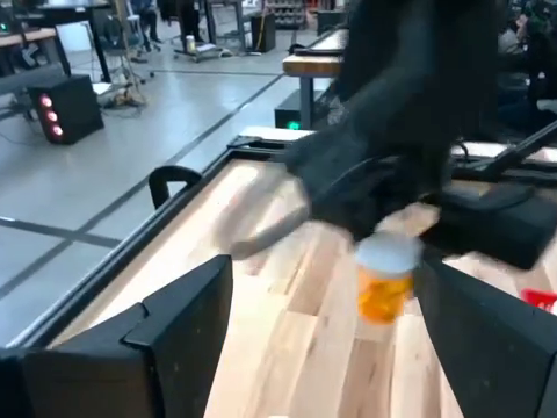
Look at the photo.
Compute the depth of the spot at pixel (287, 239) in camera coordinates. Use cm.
It's roughly 55.1 centimetres from the lens.
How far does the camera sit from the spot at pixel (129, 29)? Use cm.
The spot at pixel (129, 29) sits about 444.2 centimetres away.
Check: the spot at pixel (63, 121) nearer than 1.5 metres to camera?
no
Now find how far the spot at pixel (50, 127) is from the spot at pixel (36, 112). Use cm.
Roughly 14.8 centimetres.
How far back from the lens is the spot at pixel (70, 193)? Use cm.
Around 250.2 centimetres.
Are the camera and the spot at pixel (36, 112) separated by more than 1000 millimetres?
yes
